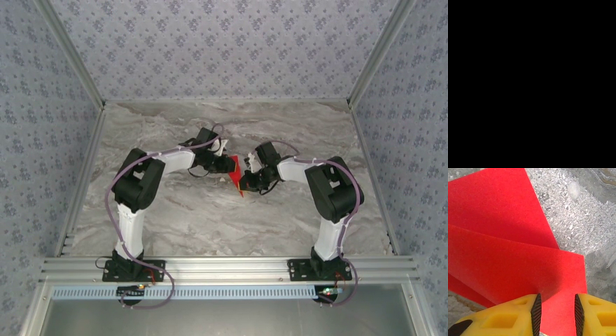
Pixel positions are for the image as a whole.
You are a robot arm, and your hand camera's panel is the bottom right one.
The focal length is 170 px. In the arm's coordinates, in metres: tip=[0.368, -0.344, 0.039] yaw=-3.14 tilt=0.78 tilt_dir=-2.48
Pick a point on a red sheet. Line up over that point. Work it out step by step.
Red sheet: at (500, 246)
Going straight down, the gripper lands at: (545, 297)
Offset right in the image ≈ -0.027 m
Offset up in the image ≈ 0.030 m
Image right, in the arm's axes = (cos(yaw), sin(yaw)) = (cos(-3.14), sin(-3.14)) = (-1.000, -0.002)
Image up, in the arm's axes = (-sin(yaw), cos(yaw)) = (0.002, -1.000)
Move = offset right × image right + offset up × image up = -0.027 × (-1.000, -0.002) + 0.030 × (0.002, -1.000) = (0.027, -0.030) m
Goal = tip + move = (0.368, -0.344) + (0.027, -0.030) = (0.395, -0.374) m
Distance to move = √(0.027² + (-0.030)²) = 0.040 m
Lined up to begin with (within 0.02 m)? 0.040 ≥ 0.02, so no
